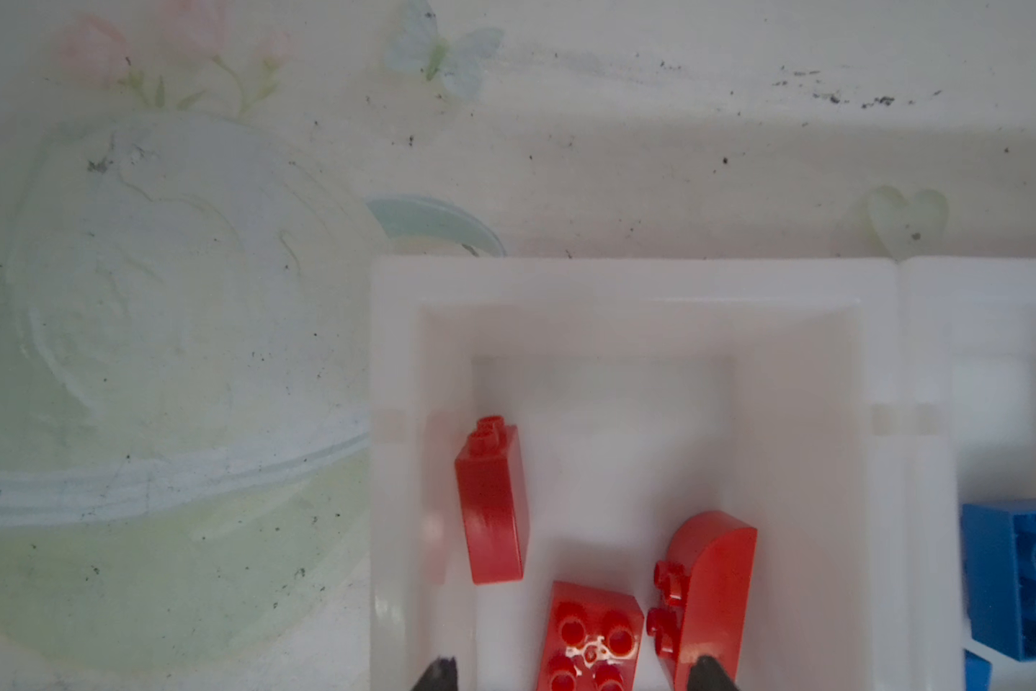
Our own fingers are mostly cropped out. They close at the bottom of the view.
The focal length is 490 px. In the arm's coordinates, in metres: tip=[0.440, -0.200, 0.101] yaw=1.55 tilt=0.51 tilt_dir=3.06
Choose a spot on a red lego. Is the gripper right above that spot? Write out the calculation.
Red lego: pixel (586, 676)
Spot straight below the gripper: (571, 568)
Offset right in the picture: about 0.005 m
Offset up in the picture: about -0.029 m
Picture right, in the arm's axes = (cos(yaw), sin(yaw)) = (cos(1.55), sin(1.55)) = (0.021, 1.000)
Picture up, in the arm's axes = (-sin(yaw), cos(yaw)) = (-1.000, 0.021)
Move = offset right * picture right + offset up * picture up = 0.005 * (0.021, 1.000) + (-0.029) * (-1.000, 0.021) = (0.029, 0.004) m
New position = tip + move = (0.440, -0.200) + (0.029, 0.004) = (0.469, -0.196) m
Distance to move = sqrt(0.029^2 + 0.004^2) = 0.029 m
Lined up (within 0.02 m)? 0.029 >= 0.02, so no
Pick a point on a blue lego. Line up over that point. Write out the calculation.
Blue lego: pixel (1027, 541)
Spot straight below the gripper: (571, 568)
Offset right in the picture: about 0.158 m
Offset up in the picture: about 0.011 m
Picture right, in the arm's axes = (cos(yaw), sin(yaw)) = (cos(1.55), sin(1.55)) = (0.021, 1.000)
Picture up, in the arm's axes = (-sin(yaw), cos(yaw)) = (-1.000, 0.021)
Move = offset right * picture right + offset up * picture up = 0.158 * (0.021, 1.000) + 0.011 * (-1.000, 0.021) = (-0.008, 0.158) m
New position = tip + move = (0.440, -0.200) + (-0.008, 0.158) = (0.432, -0.042) m
Distance to move = sqrt((-0.008)^2 + 0.158^2) = 0.158 m
Lined up already (within 0.02 m)? 0.158 >= 0.02, so no
